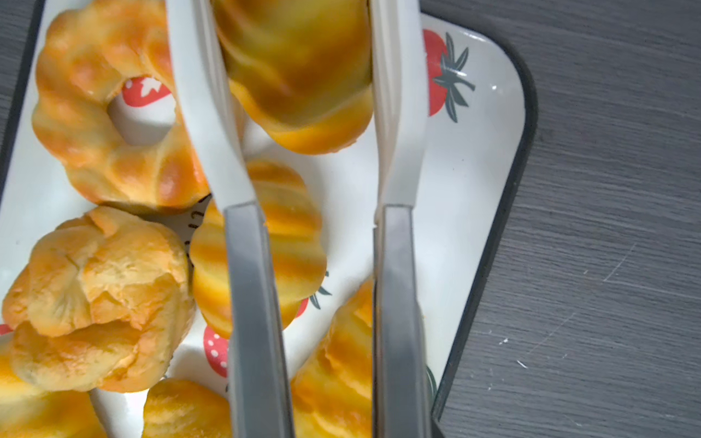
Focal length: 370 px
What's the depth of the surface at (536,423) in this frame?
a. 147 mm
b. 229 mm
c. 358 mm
b

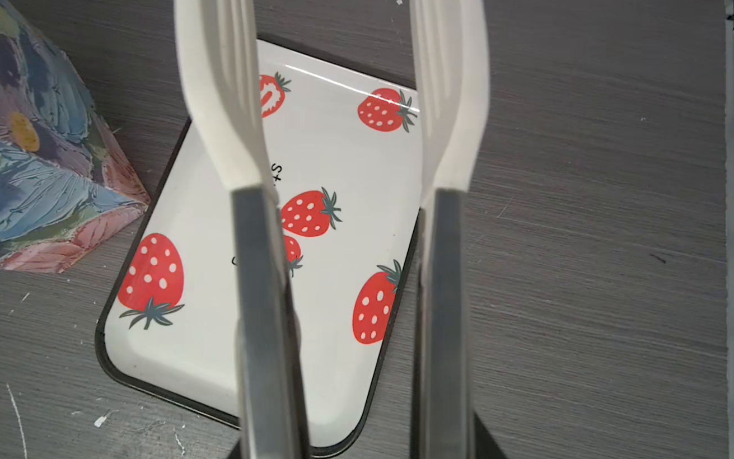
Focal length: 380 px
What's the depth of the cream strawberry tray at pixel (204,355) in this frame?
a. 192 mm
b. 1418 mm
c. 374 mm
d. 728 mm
c

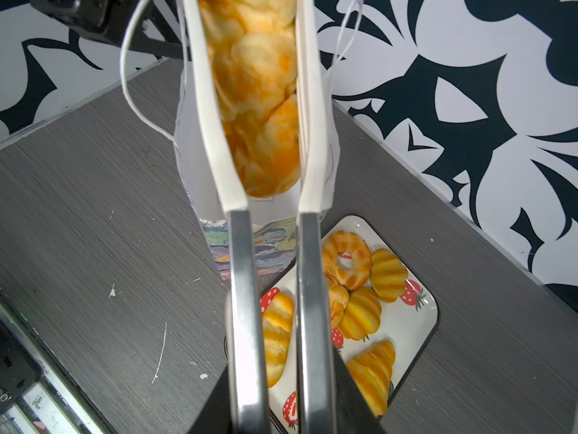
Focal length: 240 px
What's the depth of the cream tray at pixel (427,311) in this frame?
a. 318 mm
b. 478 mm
b

